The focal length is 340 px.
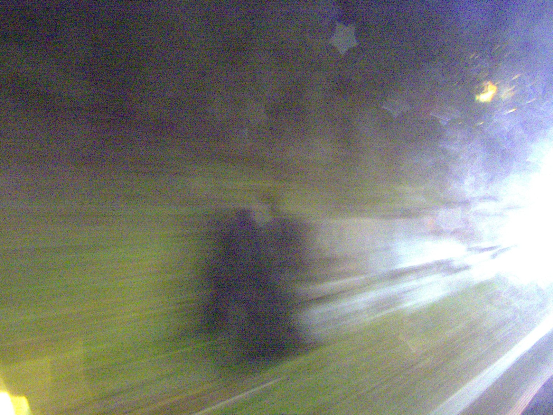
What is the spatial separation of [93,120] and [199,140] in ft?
5.21

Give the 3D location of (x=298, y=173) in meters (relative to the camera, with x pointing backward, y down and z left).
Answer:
(-6.56, -0.63, -0.43)

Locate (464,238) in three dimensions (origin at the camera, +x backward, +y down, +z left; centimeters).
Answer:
(-485, 43, -270)

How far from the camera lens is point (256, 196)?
17.4 feet

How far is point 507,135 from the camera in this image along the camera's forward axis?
50.0 ft

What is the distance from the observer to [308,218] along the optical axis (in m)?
3.27

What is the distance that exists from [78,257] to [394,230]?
3252 mm

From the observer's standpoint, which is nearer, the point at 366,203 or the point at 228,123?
the point at 228,123

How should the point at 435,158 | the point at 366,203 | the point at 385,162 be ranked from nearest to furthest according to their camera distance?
the point at 366,203, the point at 385,162, the point at 435,158

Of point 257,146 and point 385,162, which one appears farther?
point 385,162

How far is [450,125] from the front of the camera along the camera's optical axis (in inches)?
478

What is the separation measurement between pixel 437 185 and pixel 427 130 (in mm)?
2639

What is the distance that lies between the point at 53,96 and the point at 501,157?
1796 cm

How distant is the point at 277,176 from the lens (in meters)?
6.06

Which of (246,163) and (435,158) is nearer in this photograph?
(246,163)

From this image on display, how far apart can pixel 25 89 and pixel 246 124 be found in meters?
3.41

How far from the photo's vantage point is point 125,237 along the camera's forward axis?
12.7 feet

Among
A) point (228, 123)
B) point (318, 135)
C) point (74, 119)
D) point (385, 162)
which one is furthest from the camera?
point (385, 162)

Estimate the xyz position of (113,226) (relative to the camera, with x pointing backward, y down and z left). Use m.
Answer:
(-3.96, 0.20, 1.84)

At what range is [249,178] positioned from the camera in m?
5.64

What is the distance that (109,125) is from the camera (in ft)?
16.7

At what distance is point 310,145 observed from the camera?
7.42 m

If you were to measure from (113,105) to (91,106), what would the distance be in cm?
29
